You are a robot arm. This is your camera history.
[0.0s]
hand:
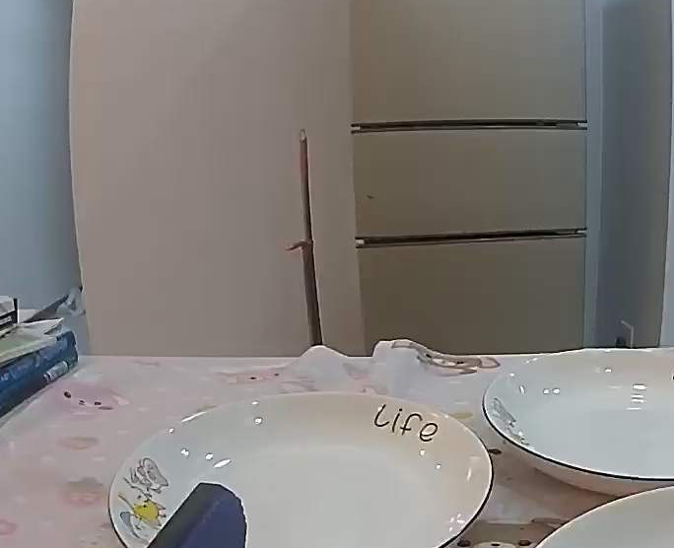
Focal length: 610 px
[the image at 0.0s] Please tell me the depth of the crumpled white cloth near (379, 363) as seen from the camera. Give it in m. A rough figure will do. ~0.5 m
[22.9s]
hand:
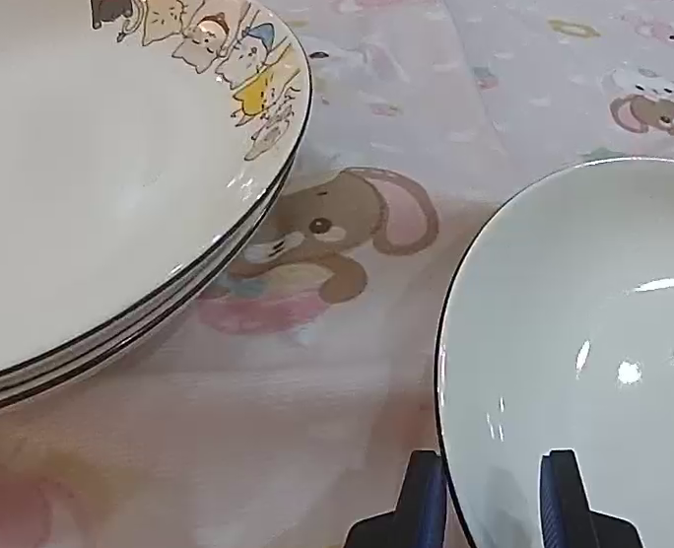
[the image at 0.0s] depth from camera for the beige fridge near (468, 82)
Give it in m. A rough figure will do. ~1.2 m
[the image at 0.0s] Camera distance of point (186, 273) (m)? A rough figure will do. ~1.8 m
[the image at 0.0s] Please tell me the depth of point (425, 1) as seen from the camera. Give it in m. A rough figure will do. ~1.2 m
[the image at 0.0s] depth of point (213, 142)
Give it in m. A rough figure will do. ~1.8 m
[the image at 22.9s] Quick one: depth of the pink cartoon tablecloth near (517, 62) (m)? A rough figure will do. ~0.3 m
